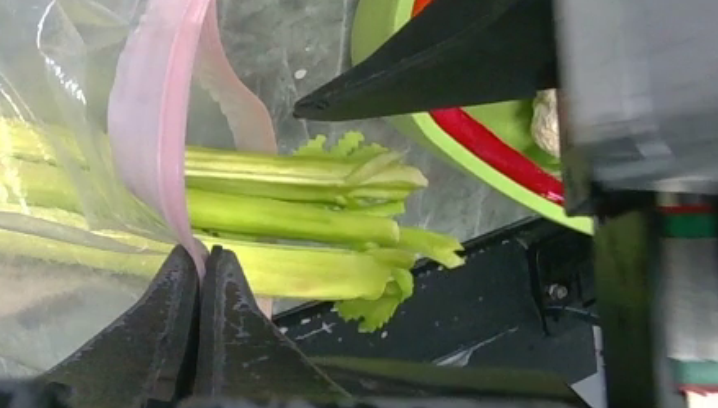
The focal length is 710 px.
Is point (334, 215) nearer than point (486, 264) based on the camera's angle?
Yes

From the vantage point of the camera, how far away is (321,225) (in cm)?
26.3

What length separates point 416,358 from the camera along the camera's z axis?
47.5cm

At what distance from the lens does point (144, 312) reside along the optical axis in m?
0.10

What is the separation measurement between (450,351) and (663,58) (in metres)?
0.43

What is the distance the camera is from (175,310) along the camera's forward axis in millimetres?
102

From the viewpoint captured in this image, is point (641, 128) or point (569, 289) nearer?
point (641, 128)

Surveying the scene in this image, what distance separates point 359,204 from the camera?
277mm

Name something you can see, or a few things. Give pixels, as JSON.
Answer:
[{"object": "zipper", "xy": [161, 94]}]

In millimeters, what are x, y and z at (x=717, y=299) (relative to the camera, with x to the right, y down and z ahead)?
(55, 15, 121)

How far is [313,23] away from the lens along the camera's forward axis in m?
0.42

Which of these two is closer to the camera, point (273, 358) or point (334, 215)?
point (273, 358)

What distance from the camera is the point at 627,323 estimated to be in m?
0.14

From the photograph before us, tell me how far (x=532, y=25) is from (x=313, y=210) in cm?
12.1

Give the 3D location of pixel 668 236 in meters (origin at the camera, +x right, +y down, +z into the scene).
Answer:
(0.048, 0.005, 0.122)

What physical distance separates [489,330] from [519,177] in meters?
0.12

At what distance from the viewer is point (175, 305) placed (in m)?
0.10
